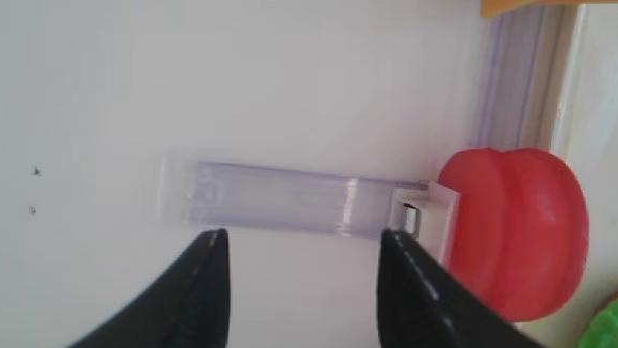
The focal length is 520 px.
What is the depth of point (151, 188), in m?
0.273
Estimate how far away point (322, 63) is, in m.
0.280
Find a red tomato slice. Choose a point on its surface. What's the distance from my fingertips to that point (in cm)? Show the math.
Where the fingertips would meet: at (306, 250), depth ≈ 12.1 cm
Red tomato slice: at (474, 172), depth ≈ 24.2 cm
Forward = object depth − fingertip depth = 24.2 − 12.1 = 12.1 cm
Right of the fingertips ≈ 7.9 cm
Down from the fingertips ≈ -0.8 cm
Straight-line distance = √(forward² + right² + down²) = √(12.1² + 7.9² + (-0.8)²) = 14.5 cm
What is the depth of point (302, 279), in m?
0.290
